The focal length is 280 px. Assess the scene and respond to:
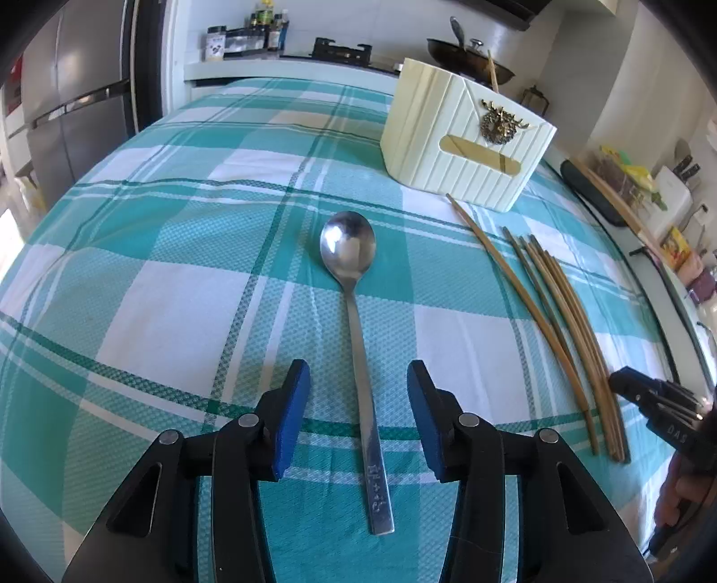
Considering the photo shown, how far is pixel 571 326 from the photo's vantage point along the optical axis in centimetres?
18.6

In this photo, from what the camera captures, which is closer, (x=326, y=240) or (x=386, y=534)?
(x=386, y=534)

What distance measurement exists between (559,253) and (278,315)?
319 mm

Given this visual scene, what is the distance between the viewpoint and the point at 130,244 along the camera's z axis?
14.4 centimetres

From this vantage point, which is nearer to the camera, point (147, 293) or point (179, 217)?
point (147, 293)

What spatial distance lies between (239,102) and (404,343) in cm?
47.8

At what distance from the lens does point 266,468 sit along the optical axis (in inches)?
2.46

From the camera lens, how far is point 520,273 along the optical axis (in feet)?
0.70

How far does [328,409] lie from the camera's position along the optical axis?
118 millimetres

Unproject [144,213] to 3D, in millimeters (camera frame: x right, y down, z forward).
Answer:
(-167, -66, 164)

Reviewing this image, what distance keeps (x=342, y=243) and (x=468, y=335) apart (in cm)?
9.6

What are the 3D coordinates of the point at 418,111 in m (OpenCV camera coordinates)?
(0.055, -0.163, 0.200)

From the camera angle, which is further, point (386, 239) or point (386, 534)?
point (386, 239)

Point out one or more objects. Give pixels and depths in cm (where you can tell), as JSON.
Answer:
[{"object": "checked tablecloth", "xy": [157, 313], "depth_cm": 12.3}, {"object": "fridge", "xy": [68, 112]}, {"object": "steel spoon", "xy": [347, 246], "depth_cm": 16.3}]

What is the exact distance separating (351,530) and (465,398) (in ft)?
0.29

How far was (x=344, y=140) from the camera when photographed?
0.989 ft

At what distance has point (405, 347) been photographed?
147mm

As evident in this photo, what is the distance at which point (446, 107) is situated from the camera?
18.7 cm
